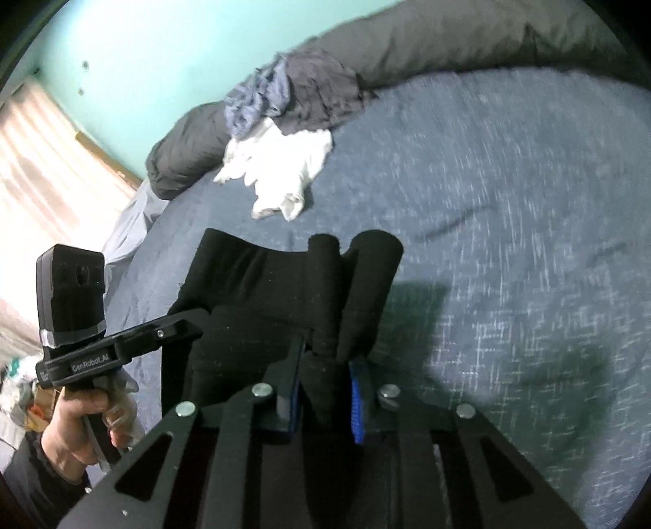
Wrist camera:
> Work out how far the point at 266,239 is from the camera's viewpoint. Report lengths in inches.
I'd say 12.4 in.
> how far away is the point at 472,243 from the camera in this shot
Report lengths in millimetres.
Depth: 158 mm.
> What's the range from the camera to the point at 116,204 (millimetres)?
1262 mm or so.
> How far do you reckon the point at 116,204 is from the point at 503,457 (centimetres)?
204.1 cm
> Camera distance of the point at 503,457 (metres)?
Estimated at 0.044 m.
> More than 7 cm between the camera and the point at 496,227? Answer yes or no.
Yes.
